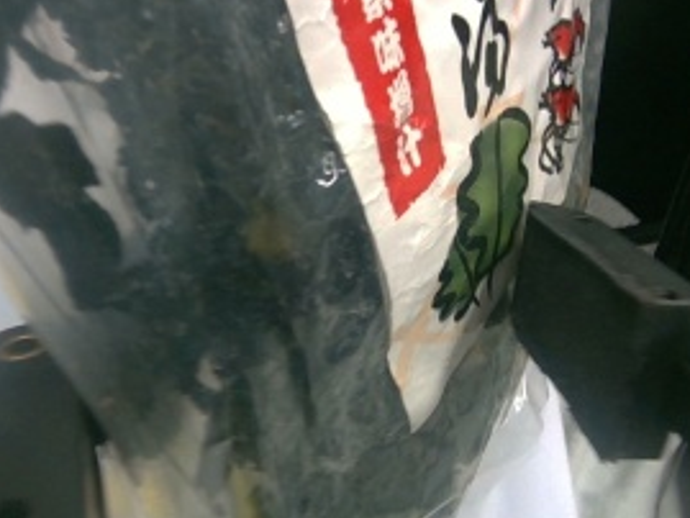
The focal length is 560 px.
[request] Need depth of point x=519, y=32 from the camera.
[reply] Depth: 9.1 cm.
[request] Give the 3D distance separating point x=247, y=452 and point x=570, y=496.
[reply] ~12.7 cm
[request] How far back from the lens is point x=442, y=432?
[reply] Roughly 9.8 cm from the viewpoint.
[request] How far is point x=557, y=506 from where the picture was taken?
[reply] I'd estimate 16.0 cm.
